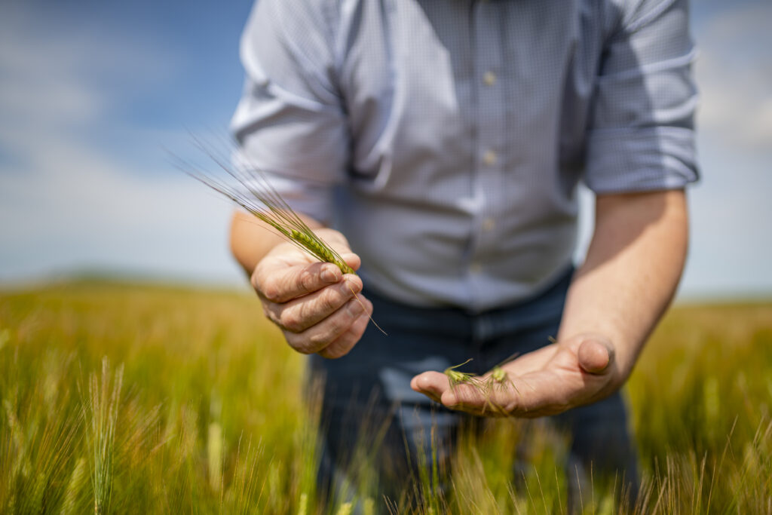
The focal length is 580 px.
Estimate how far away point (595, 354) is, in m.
0.501
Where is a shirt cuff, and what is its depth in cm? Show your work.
Pixel: (641, 160)
Opposite edges: (586, 164), (695, 155)
Size in pixels = √((695 - 586)² + (164 - 155)²) = 109 px
Actual size ≈ 12.3 cm
Depth = focal length × actual size / size in pixels = 580 × 12.3 / 109 = 65.4 cm
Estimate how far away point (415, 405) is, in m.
0.718
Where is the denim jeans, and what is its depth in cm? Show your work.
Pixel: (414, 416)
Opposite edges: (323, 393), (617, 393)
Size in pixels = 617 - 323 = 294 px
Actual size ≈ 37.5 cm
Depth = focal length × actual size / size in pixels = 580 × 37.5 / 294 = 74.0 cm
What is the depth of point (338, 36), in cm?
65.3
